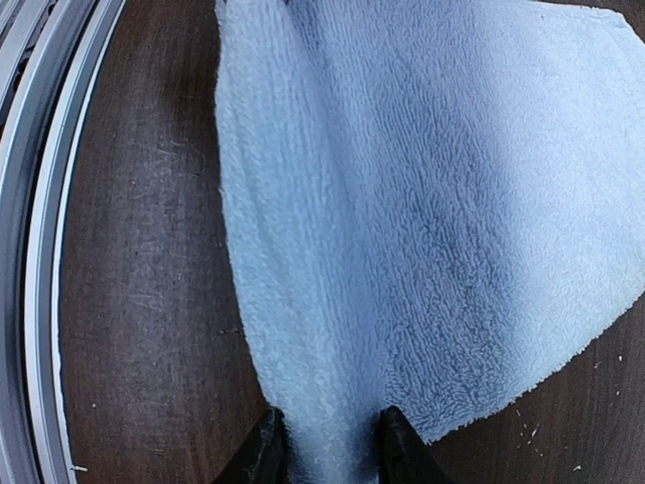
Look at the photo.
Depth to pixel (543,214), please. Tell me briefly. About 121 millimetres.
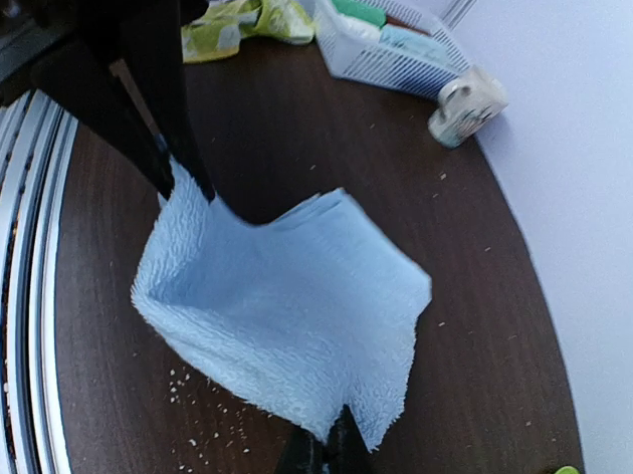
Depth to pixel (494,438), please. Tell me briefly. About 343 millimetres.
